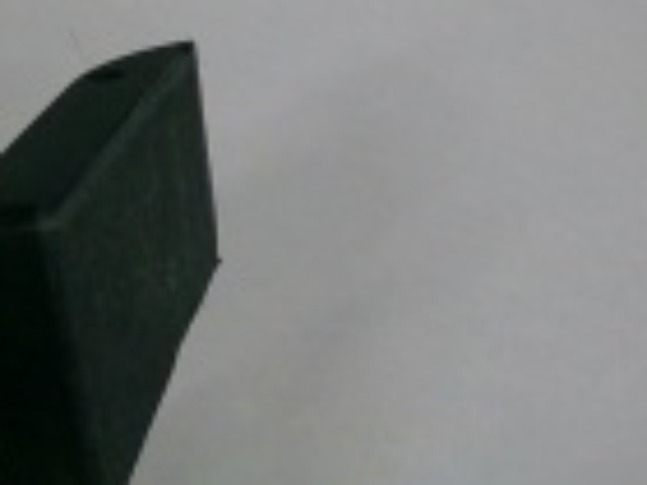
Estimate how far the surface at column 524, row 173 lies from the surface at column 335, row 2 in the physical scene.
5.1 centimeters
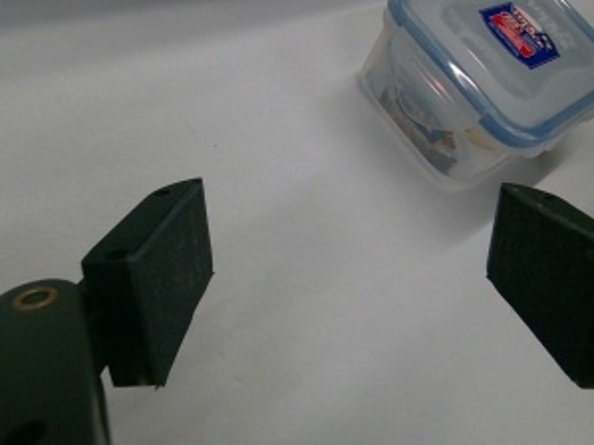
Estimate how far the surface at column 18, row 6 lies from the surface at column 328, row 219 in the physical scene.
15.2 centimeters
